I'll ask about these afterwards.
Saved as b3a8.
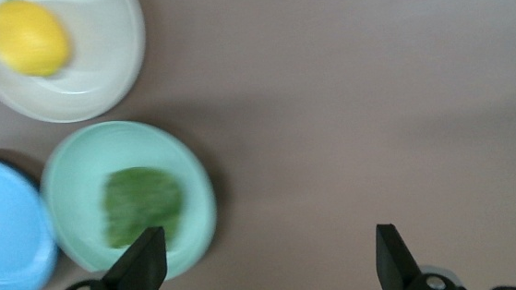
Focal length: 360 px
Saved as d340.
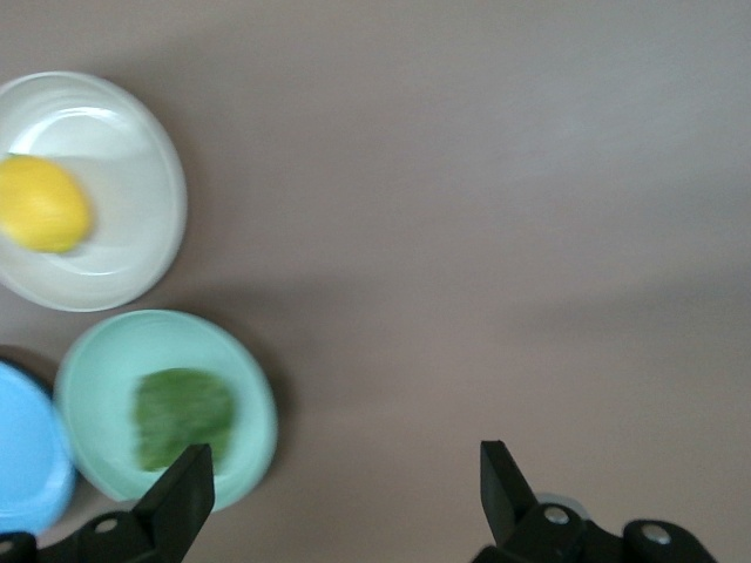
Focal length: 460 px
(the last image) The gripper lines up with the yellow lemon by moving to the left.
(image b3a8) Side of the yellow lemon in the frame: left.
